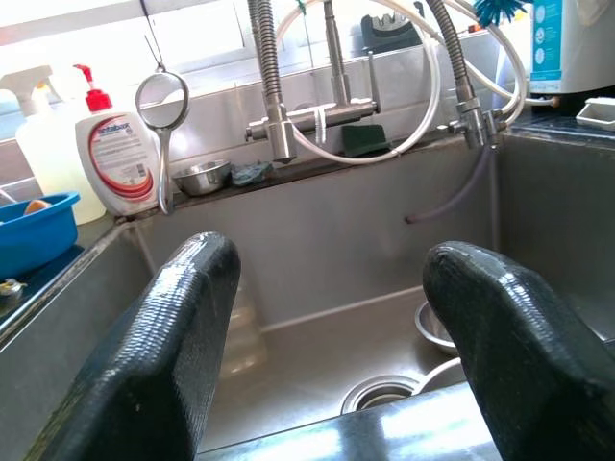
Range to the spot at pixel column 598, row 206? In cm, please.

39.6

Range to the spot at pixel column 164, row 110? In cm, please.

52.6

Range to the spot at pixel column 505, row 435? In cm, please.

6.9

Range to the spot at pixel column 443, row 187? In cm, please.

56.6

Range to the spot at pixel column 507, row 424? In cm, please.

6.8

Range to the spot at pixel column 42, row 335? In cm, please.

29.5

